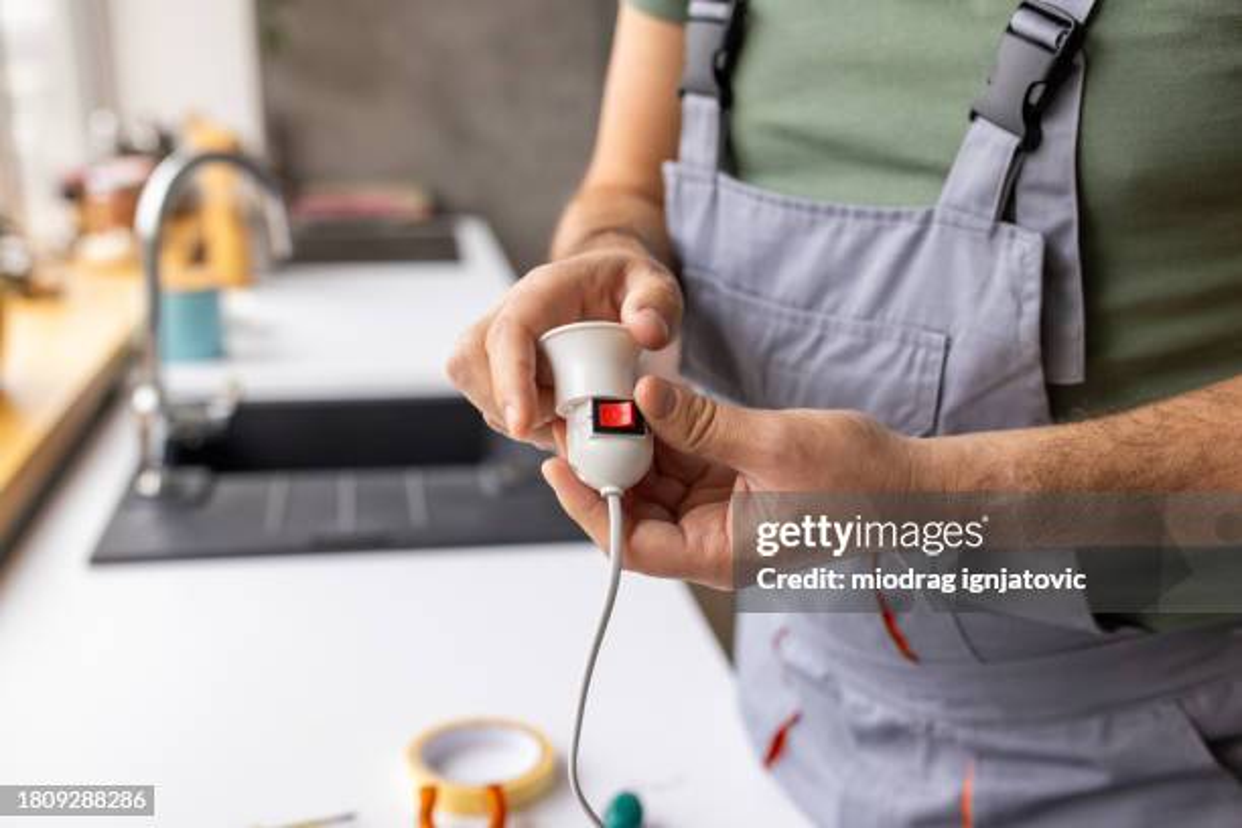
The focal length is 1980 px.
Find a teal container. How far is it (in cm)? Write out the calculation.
Position in the image: (191, 325)
Edges: (191, 291), (191, 360)
Size in the image = 360 - 291 = 69 px
Actual size ≈ 8.1 cm
Depth = focal length · actual size / size in the image = 1980 · 8.1 / 69 = 232.4 cm
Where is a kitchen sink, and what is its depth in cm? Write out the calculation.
Position in the image: (339, 484)
Edges: (120, 504), (538, 475)
Size in the image = √((538 - 120)² + (504 - 475)²) = 419 px
Actual size ≈ 41.4 cm
Depth = focal length · actual size / size in the image = 1980 · 41.4 / 419 = 195.6 cm
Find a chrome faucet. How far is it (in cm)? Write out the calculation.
Position in the image: (151, 270)
Edges: (143, 494), (212, 153)
Size in the image = √((212 - 143)² + (494 - 153)²) = 348 px
Actual size ≈ 33.4 cm
Depth = focal length · actual size / size in the image = 1980 · 33.4 / 348 = 190.0 cm
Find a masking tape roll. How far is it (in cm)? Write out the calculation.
Position in the image: (479, 762)
Edges: (408, 762), (555, 764)
Size in the image = √((555 - 408)² + (764 - 762)²) = 147 px
Actual size ≈ 10.7 cm
Depth = focal length · actual size / size in the image = 1980 · 10.7 / 147 = 144.1 cm
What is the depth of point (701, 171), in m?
1.50
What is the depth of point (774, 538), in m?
1.25
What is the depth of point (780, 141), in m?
1.46
